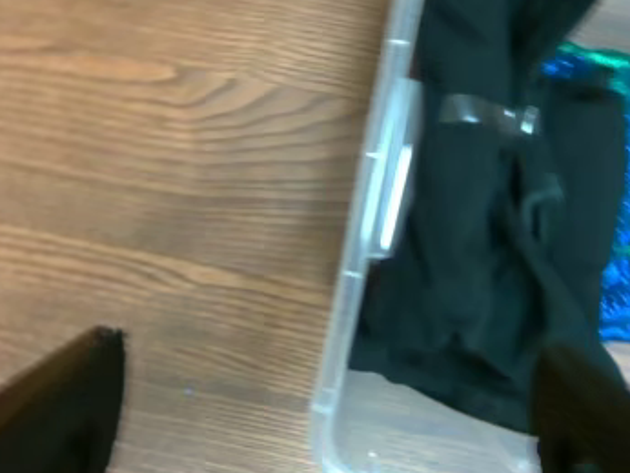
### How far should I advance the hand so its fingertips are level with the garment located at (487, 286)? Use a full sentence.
In the gripper's forward direction, the gap from the tips to the garment located at (487, 286) measures 0.144 meters.

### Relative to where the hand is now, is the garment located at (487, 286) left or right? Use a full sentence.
With the gripper as reference, the garment located at (487, 286) sits to the right.

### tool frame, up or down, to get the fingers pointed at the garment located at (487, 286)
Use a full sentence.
In the gripper's frame, pointing straight at the garment located at (487, 286) requires the gripper to move down.

